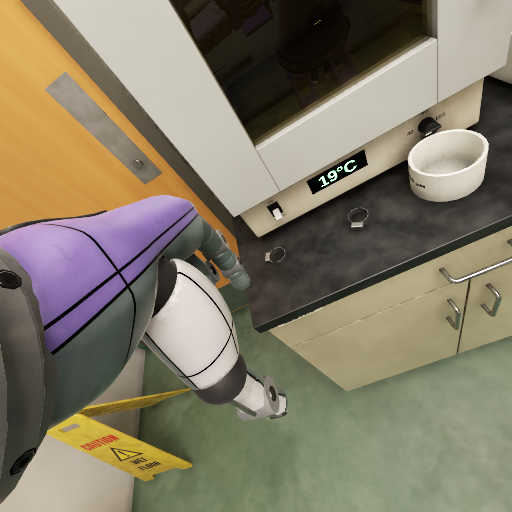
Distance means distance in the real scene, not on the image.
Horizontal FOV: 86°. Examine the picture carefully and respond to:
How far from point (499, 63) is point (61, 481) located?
72.73 inches

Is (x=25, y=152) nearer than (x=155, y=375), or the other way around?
(x=25, y=152)

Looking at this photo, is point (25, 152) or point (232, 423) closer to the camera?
point (25, 152)

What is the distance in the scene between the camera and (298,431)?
46.48 inches

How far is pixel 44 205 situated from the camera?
95.7cm

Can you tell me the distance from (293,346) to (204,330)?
622 millimetres

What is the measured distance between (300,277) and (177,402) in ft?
4.522

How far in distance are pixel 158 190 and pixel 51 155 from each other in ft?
1.053

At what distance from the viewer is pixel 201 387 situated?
0.099m

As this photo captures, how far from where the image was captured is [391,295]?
22.35 inches

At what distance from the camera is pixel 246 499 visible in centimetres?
113.7

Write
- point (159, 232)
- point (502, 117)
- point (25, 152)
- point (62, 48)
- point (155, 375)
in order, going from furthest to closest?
point (155, 375)
point (25, 152)
point (62, 48)
point (502, 117)
point (159, 232)

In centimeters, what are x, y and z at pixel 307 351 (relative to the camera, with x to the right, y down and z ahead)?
(13.2, 24.5, 70.5)

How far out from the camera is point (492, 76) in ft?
1.831

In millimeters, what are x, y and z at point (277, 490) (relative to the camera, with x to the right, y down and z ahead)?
(86, 940, 1104)

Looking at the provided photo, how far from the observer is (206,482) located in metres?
1.246

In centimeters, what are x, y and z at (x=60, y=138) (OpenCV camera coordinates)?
(-57.7, -34.7, 81.3)

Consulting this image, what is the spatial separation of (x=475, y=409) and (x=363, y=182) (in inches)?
37.68

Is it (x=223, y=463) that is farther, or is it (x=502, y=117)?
(x=223, y=463)

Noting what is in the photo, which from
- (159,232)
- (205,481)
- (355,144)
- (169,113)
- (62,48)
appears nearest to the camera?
(159,232)

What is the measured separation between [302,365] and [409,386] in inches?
17.72

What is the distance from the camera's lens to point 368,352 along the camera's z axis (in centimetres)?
79.6

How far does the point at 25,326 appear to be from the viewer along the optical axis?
1.78 inches
